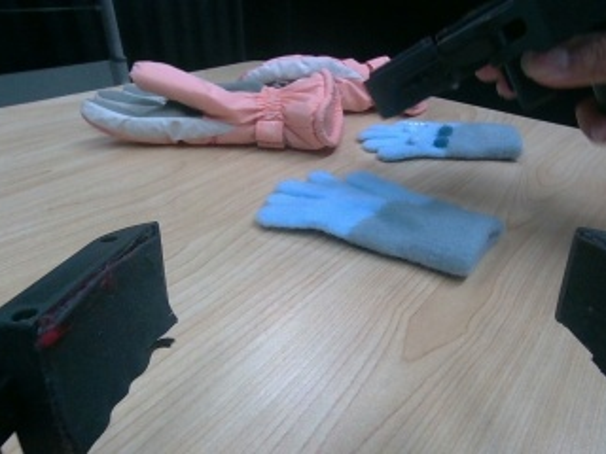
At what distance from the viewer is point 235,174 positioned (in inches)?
11.93

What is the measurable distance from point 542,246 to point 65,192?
301 mm

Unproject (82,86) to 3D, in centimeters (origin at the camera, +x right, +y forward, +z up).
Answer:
(-48.9, 93.4, 31.3)

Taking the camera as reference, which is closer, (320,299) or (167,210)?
(320,299)

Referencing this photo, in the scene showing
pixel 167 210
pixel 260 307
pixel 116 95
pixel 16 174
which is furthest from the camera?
pixel 116 95

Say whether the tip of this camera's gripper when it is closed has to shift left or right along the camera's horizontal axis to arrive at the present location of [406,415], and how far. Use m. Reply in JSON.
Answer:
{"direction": "right", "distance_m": 0.021}

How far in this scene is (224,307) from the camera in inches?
7.36

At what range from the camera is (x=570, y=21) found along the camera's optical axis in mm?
165

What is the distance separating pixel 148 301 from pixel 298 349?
9.3 cm

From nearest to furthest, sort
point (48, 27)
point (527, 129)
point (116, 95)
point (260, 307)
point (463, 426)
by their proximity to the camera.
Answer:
1. point (463, 426)
2. point (260, 307)
3. point (116, 95)
4. point (527, 129)
5. point (48, 27)

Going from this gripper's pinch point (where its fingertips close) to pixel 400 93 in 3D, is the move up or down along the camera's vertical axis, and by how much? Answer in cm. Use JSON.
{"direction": "up", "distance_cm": 7.8}

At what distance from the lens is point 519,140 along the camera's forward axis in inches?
13.15

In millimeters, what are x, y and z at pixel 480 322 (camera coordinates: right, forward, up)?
(79, 179, -43)

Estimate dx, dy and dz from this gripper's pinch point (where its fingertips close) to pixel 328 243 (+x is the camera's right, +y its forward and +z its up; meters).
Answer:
(-0.001, 0.118, -0.001)

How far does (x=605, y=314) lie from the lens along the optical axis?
7.5 centimetres

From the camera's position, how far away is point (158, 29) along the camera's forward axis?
93.5cm

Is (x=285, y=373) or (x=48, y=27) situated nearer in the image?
(x=285, y=373)

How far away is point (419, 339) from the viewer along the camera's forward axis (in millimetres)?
171

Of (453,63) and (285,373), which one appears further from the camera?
(453,63)

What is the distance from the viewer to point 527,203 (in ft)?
0.888

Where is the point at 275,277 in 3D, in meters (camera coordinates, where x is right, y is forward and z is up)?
(-0.013, 0.205, -0.025)

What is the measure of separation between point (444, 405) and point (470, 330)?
43mm

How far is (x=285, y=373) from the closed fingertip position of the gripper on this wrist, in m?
0.069

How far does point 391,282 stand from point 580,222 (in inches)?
5.69

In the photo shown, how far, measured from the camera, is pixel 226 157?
12.96 inches

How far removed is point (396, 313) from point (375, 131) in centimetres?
22.2

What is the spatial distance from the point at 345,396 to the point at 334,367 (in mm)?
13
